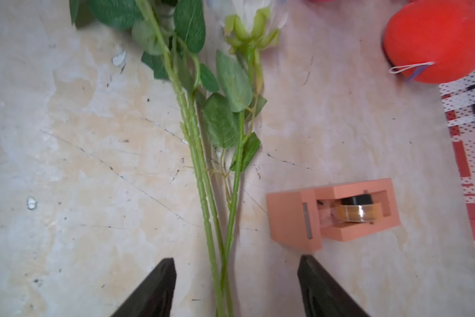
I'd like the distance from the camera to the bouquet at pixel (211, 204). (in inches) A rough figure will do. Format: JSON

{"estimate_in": 7}

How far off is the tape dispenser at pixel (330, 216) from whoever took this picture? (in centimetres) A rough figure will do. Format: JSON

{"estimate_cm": 18}

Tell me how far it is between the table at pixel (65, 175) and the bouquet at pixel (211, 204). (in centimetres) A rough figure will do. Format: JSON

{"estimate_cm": 12}

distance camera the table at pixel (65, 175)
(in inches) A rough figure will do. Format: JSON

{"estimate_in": 6}

